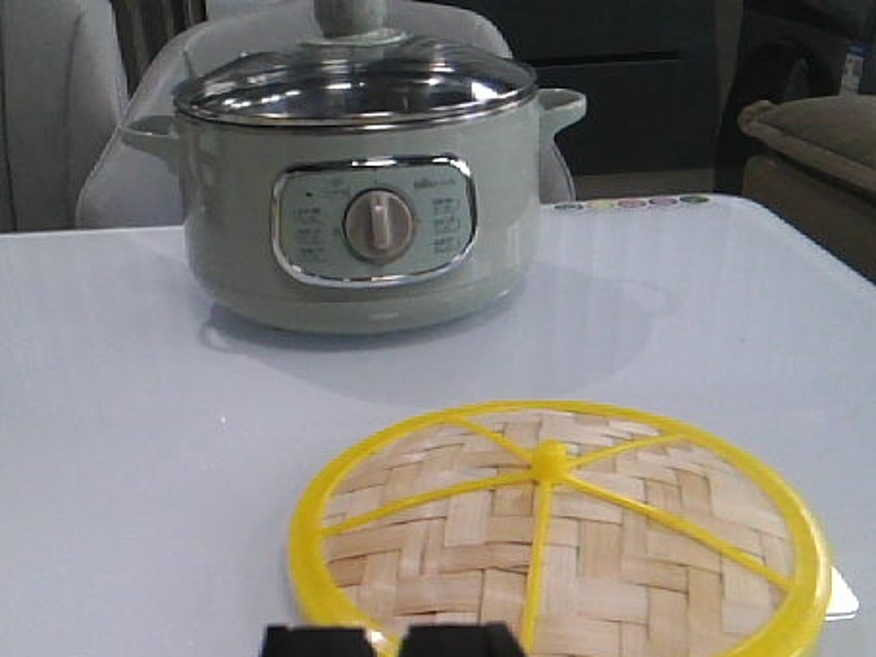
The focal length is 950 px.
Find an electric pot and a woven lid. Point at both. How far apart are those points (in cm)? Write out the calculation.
Electric pot: at (355, 164), depth ≈ 53.7 cm
Woven lid: at (645, 557), depth ≈ 35.6 cm
Difference in the image plane ≈ 22.9 cm
Depth difference = 53.7 − 35.6 = 18.1 cm
Straight-line distance = √(difference in the image plane² + depth difference²) = √(22.9² + 18.1²) = 29.2 cm
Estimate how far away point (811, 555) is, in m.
0.371
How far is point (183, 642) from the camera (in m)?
0.374
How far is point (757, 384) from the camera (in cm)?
54.7
